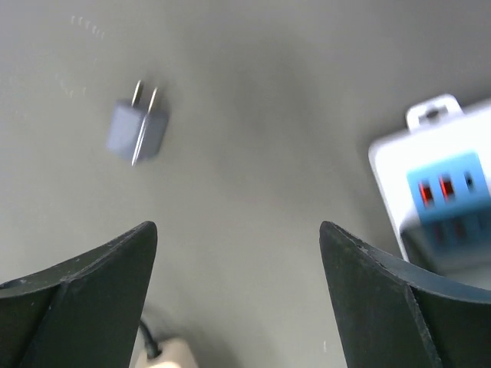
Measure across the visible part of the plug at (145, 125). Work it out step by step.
Real size: about 3.5 cm
Opposite edges: (113, 115), (164, 131)
Size in the image = sqrt((164 - 113)^2 + (131 - 115)^2) = 53 px
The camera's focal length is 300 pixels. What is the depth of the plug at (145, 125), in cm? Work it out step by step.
Depth = focal length * real size / size in the image = 300 * 3.5 / 53 = 19.8 cm
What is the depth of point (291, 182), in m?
0.205
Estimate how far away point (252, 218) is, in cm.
21.9
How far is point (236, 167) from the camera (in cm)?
21.2
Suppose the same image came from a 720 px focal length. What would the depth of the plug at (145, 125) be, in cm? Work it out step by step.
Depth = focal length * real size / size in the image = 720 * 3.5 / 53 = 47.5 cm
